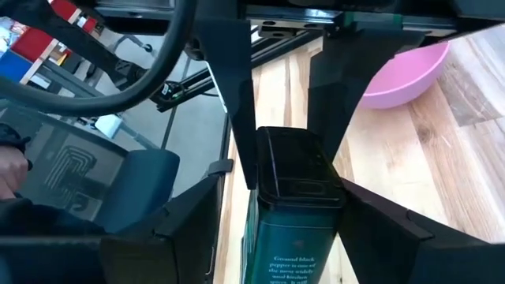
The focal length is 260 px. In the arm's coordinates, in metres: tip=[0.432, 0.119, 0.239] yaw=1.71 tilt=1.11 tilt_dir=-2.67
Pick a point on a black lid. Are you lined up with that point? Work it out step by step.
Black lid: pixel (296, 169)
Going straight down, the gripper lands at: (277, 187)
Offset right in the image: about 0.013 m
Offset up in the image: about -0.001 m
Image right, in the arm's axes = (cos(yaw), sin(yaw)) = (cos(1.71), sin(1.71)) = (-0.139, 0.990)
Image up, in the arm's axes = (-sin(yaw), cos(yaw)) = (-0.990, -0.139)
Move = offset right * image right + offset up * image up = 0.013 * (-0.139, 0.990) + (-0.001) * (-0.990, -0.139) = (-0.001, 0.013) m
New position = tip + move = (0.432, 0.119) + (-0.001, 0.013) = (0.431, 0.132) m
Length of the move = sqrt((-0.001)^2 + 0.013^2) = 0.013 m
Lined up (within 0.02 m)? 0.013 < 0.02, so yes
